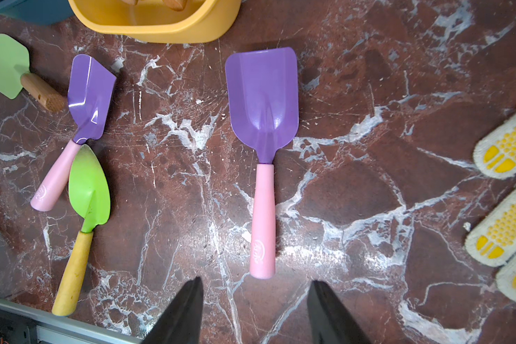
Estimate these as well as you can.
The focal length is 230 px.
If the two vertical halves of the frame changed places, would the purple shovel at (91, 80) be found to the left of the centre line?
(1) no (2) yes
1
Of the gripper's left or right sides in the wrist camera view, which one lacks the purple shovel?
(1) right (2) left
1
